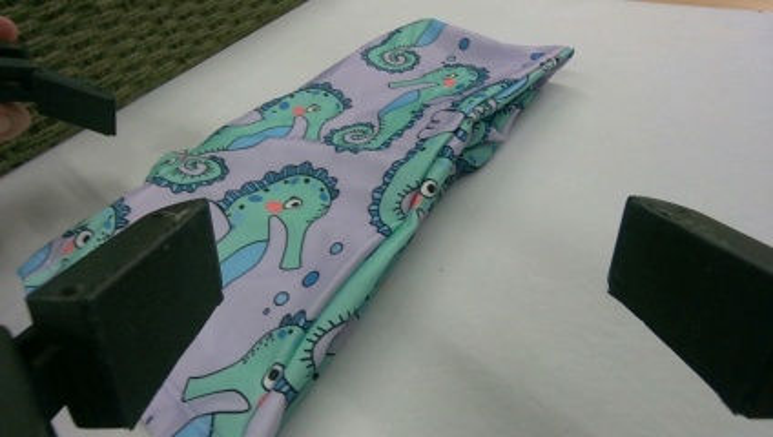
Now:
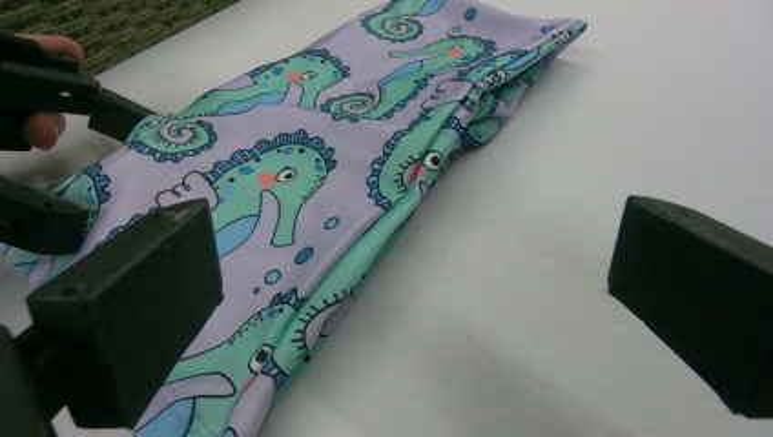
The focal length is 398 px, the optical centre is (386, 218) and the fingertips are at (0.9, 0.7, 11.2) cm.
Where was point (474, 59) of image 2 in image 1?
[467, 88]
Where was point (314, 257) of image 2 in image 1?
[320, 281]
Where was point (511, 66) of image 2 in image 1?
[501, 95]
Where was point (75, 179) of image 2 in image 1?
[100, 211]
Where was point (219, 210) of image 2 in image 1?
[231, 235]
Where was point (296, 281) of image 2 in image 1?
[304, 303]
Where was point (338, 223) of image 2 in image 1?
[342, 248]
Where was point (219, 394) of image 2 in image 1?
[235, 410]
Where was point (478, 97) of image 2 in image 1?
[470, 126]
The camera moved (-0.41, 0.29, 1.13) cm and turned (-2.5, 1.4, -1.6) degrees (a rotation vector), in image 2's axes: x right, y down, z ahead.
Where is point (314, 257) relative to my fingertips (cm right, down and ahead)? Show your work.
Match in image 1: (320, 281)
Lens distortion: small
With the camera's turn undone = (320, 281) rotated by (2.5, -1.4, 1.6) degrees = (309, 262)
Shift in x = 309 − 314 = -5 px, too small to triangulate
Depth ≈ 14.7 cm
Right of the camera = (x − centre x) × depth / focal length = (314 − 386) × 14.7 / 398 = -2.7 cm
Down from the camera = (y − centre y) × depth / focal length = (257 − 218) × 14.7 / 398 = 1.4 cm
From the fingertips = (right, down, depth) − fingertips = (-2.7, 1.4, 14.7) − (0.9, 0.7, 11.2) = (-3.6, 0.7, 3.5) cm
Would closing now pinch that exact spot? no
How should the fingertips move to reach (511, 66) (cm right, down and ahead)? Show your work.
Match in image 1: (501, 95)
Lens distortion: small
With the camera's turn undone = (501, 95) rotated by (2.5, -1.4, 1.6) degrees = (496, 80)
Shift in x = 496 − 511 = -15 px
Pixels from centre = 496 − 386 = 110 px
Depth = (focal length × move right − pixels from centre × move ahead) / shift = (398 × (-0.41) − 110 × 1.13) / (-15) = (-163.18 − 124.3) / (-15) = -287.48 / (-15) = 19.2 cm
Right of the camera = (x − centre x) × depth / focal length = (511 − 386) × 19.2 / 398 = 6.0 cm
Down from the camera = (y − centre y) × depth / focal length = (66 − 218) × 19.2 / 398 = -7.3 cm
From the fingertips = (right, down, depth) − fingertips = (6.0, -7.3, 19.2) − (0.9, 0.7, 11.2) = (5.1, -8.0, 8.0) cm
Would closing now pinch that exact spot? no
